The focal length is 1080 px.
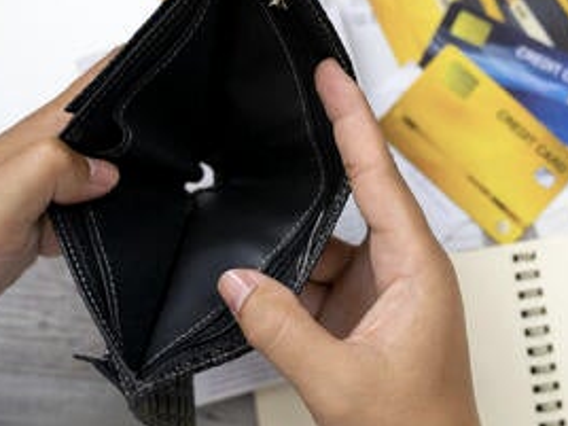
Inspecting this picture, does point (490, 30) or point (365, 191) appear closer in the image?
point (365, 191)

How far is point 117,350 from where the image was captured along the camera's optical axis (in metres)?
0.48

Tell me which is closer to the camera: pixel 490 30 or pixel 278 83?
pixel 278 83

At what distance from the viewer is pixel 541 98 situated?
2.08 feet

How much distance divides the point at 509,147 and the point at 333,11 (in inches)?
5.2

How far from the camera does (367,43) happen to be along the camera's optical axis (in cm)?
65

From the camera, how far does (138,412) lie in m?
0.50

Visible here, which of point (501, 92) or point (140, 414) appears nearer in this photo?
point (140, 414)

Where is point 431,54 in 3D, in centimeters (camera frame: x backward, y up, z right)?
(-65, 10, 9)

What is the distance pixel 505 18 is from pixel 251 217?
22 cm

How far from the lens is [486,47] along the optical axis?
25.3 inches

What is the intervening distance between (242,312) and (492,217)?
21 centimetres

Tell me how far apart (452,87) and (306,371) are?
0.77ft

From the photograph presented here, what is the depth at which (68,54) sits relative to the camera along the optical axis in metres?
0.65

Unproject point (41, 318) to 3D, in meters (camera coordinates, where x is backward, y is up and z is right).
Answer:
(-0.68, -0.06, -0.14)

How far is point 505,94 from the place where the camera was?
0.64 m

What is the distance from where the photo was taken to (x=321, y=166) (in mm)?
518

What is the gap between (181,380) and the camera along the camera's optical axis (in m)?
0.52

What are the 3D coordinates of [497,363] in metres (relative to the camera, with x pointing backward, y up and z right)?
(-0.62, -0.09, 0.12)

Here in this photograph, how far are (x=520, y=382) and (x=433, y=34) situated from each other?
215mm

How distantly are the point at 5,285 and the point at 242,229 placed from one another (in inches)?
5.6
